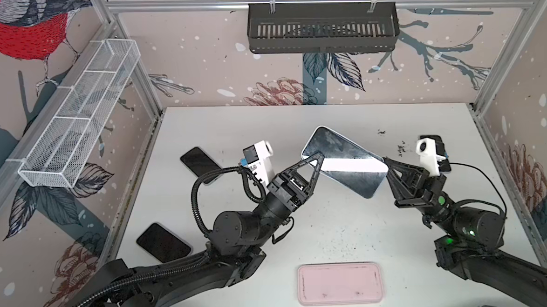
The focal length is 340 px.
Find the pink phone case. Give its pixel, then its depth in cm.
(330, 283), 81.8 cm
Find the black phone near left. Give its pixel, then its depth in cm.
(152, 236), 93.2 cm
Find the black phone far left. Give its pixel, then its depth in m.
(196, 160), 1.072 m
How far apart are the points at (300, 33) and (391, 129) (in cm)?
45.4
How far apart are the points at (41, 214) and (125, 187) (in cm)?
34.1
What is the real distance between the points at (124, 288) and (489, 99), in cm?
124.9
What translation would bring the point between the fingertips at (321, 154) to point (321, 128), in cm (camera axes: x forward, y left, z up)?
-0.1, 0.0, 4.8
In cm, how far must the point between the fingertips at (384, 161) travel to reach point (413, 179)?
6.4
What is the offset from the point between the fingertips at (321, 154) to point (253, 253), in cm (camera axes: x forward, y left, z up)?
0.0, 12.2, -17.8
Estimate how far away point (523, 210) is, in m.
1.03
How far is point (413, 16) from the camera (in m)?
1.03
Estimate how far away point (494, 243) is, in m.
0.57
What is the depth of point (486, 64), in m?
1.16
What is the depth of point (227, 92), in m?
1.25
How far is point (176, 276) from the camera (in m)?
0.50
